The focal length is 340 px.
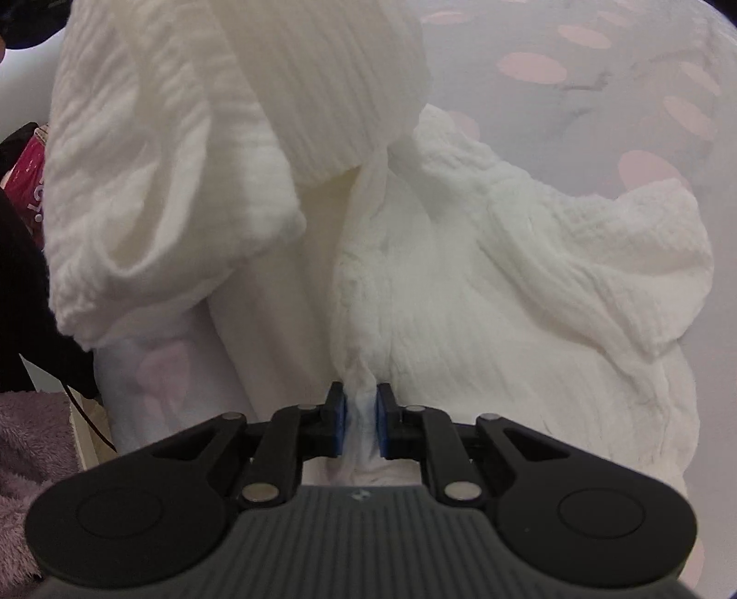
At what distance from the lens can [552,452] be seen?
0.066 metres

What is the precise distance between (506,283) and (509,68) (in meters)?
0.269

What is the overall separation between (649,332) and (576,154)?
0.160m

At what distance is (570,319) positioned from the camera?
0.465 ft

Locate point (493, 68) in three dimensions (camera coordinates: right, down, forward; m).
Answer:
(0.133, -0.248, 0.272)

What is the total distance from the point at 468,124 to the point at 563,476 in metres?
0.276

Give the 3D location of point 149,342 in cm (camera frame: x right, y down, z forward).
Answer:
(-19.4, 2.9, 26.9)

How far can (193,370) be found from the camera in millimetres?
238

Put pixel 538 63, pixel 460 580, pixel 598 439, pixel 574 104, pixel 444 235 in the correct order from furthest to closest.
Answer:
pixel 538 63 → pixel 574 104 → pixel 444 235 → pixel 598 439 → pixel 460 580

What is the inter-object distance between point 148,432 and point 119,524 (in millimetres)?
253

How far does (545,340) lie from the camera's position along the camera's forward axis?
14.4 cm

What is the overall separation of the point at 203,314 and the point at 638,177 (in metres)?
0.362

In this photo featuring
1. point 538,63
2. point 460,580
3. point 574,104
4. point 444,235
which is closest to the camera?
point 460,580

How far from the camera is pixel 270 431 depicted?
0.082m

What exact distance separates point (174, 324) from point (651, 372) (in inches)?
13.20

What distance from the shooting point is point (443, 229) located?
177 millimetres

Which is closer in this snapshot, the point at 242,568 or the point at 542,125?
the point at 242,568

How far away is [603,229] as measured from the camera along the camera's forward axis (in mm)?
149

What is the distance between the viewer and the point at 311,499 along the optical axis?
5.4 centimetres

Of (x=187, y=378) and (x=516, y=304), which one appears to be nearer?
(x=516, y=304)

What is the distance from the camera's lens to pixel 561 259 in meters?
0.148

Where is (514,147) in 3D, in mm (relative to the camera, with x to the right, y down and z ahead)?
(117, -127, 230)

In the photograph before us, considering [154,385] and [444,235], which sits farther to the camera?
[154,385]
